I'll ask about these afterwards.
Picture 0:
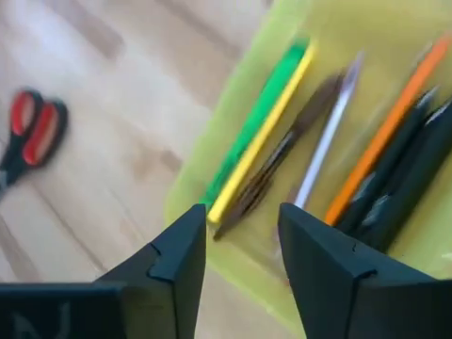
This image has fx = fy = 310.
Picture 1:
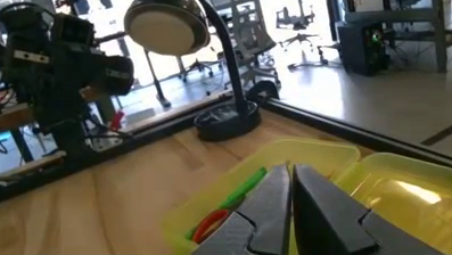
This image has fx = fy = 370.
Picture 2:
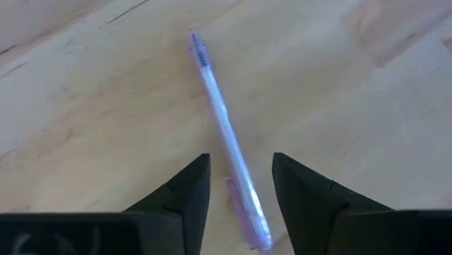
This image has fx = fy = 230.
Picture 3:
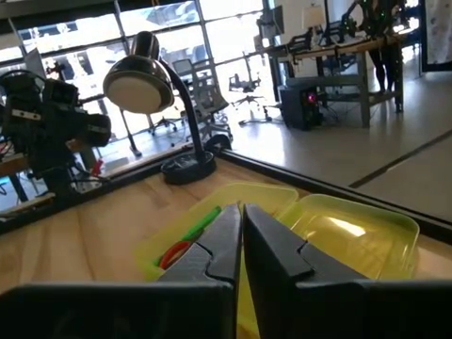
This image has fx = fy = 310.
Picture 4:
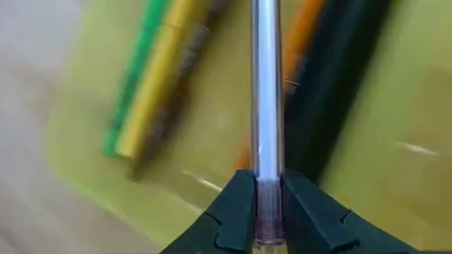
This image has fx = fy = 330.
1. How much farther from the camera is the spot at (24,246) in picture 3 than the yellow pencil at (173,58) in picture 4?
369 millimeters
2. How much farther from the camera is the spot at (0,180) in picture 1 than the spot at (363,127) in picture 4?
558 millimeters
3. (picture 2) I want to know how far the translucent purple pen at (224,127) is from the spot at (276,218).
62 millimeters
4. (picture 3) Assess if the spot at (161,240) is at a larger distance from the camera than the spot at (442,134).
no
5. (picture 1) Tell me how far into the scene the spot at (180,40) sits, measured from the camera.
565 millimeters
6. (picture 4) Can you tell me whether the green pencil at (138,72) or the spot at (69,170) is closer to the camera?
the green pencil at (138,72)
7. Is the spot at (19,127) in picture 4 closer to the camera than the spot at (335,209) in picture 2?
no
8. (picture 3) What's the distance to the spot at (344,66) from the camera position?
3585 millimeters
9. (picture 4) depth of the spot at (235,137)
165 millimeters
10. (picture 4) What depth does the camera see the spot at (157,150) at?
186 millimeters
